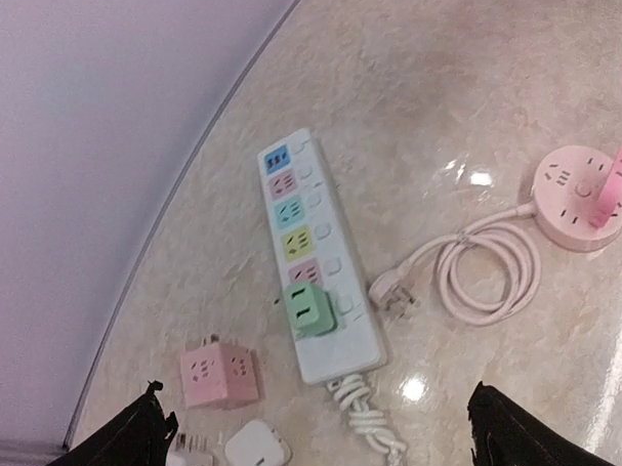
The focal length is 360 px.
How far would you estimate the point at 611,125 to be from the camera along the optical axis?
293 mm

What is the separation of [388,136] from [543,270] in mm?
237

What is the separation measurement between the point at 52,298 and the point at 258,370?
14.14 inches

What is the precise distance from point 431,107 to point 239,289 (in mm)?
326

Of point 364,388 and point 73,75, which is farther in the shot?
point 73,75

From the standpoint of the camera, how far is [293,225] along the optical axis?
39.5cm

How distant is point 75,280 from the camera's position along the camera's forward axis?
0.489m

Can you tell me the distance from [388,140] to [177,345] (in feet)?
1.229

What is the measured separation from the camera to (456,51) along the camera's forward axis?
430 millimetres

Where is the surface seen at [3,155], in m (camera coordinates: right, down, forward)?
(-0.417, -0.106, 0.359)

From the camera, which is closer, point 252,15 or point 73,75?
point 73,75

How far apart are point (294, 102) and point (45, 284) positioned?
0.477 metres

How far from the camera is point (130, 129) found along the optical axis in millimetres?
515

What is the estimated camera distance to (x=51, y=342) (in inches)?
18.28

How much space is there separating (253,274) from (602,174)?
1.298ft

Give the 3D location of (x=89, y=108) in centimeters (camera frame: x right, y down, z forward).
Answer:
(-33.0, -18.7, 45.0)

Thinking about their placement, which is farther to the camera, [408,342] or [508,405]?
[408,342]

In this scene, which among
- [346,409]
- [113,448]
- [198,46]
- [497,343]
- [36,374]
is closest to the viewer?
[113,448]

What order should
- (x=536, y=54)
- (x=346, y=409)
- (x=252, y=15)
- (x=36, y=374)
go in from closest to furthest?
(x=346, y=409), (x=536, y=54), (x=36, y=374), (x=252, y=15)

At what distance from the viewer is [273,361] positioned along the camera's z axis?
0.372m

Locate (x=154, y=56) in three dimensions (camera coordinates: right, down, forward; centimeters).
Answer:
(-25.8, -29.0, 51.1)

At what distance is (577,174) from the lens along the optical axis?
271 millimetres

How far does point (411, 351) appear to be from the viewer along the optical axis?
1.026 ft
